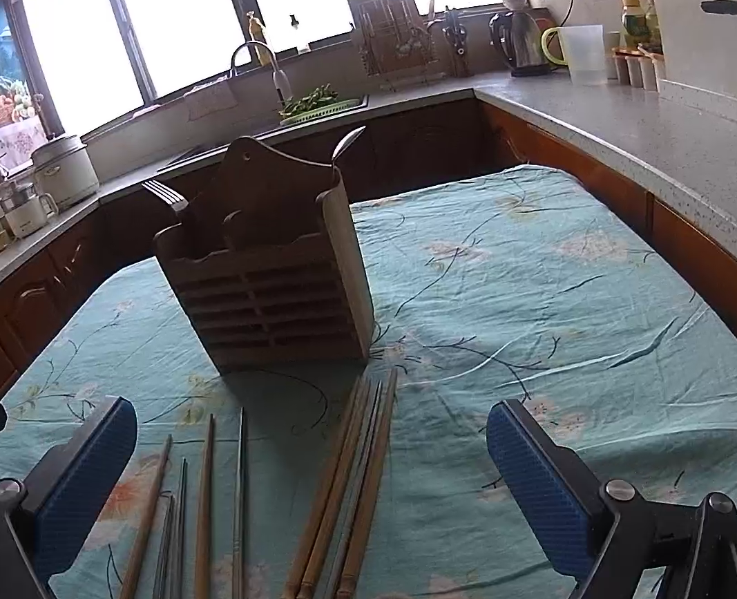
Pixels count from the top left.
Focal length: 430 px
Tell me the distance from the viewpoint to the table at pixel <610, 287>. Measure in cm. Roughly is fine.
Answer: I'd say 31cm.
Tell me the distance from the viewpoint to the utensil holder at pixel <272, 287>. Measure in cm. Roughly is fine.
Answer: I'd say 29cm.
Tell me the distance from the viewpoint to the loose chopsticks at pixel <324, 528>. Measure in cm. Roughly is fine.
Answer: I'd say 20cm.
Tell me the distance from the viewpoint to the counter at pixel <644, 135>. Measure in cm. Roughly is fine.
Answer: I'd say 45cm.
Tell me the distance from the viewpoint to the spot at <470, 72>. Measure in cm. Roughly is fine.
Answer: I'd say 140cm.
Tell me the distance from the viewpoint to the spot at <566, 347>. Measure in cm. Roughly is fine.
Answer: I'd say 27cm.
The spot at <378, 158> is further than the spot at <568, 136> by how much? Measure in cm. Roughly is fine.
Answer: It's 65cm farther away.
